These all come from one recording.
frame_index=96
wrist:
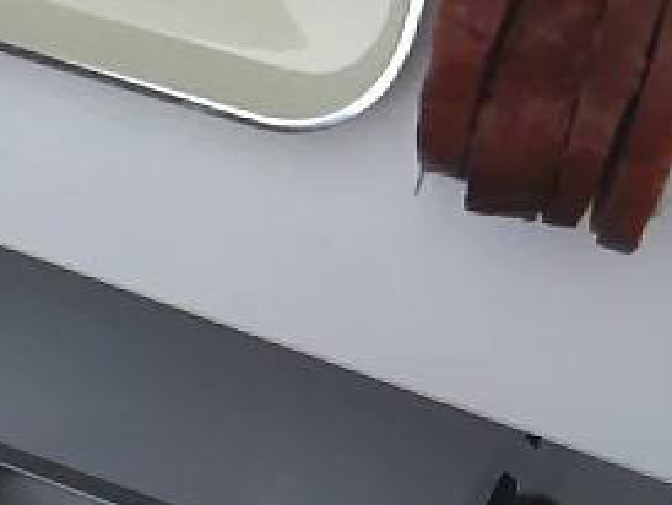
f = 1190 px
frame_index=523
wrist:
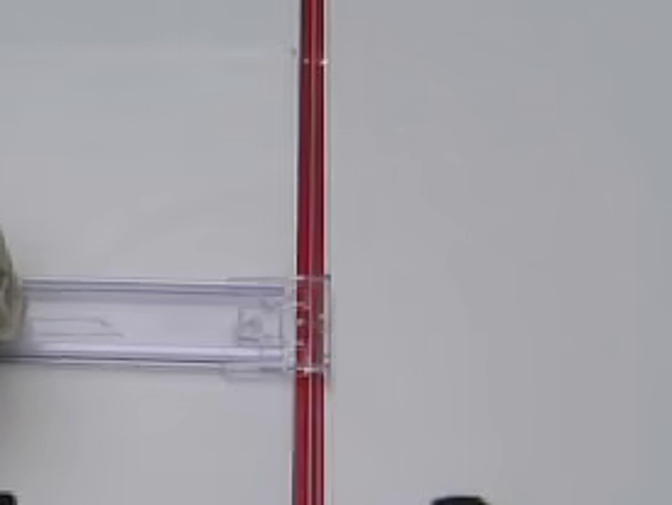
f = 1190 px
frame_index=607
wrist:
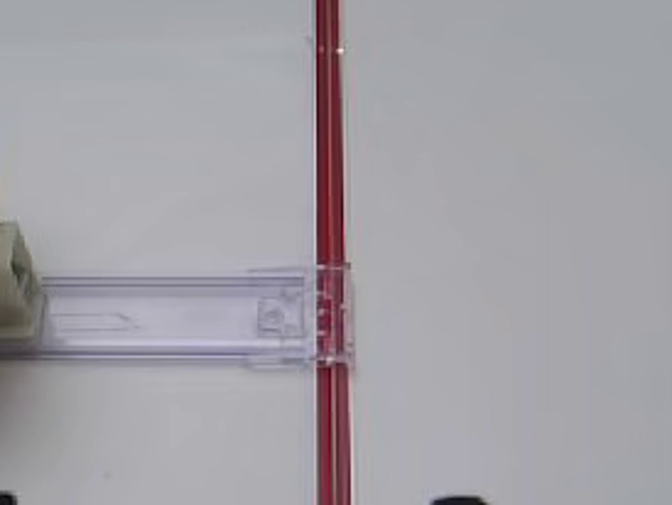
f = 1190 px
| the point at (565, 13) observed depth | 509 mm |
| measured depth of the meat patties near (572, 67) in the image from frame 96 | 224 mm |
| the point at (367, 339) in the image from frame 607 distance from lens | 408 mm |
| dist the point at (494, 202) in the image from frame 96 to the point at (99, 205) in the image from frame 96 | 123 mm |
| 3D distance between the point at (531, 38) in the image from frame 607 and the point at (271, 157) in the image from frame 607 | 124 mm |
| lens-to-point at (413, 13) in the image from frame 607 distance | 509 mm |
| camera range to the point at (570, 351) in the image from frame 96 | 299 mm |
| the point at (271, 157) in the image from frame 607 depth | 458 mm |
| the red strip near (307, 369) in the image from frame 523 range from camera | 404 mm |
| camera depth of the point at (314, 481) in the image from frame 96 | 565 mm |
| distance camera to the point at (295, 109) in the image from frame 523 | 481 mm |
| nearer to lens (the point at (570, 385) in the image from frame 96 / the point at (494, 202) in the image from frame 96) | the point at (494, 202) in the image from frame 96 |
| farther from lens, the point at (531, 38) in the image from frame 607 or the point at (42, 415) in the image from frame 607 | the point at (531, 38) in the image from frame 607 |
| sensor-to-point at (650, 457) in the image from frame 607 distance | 383 mm |
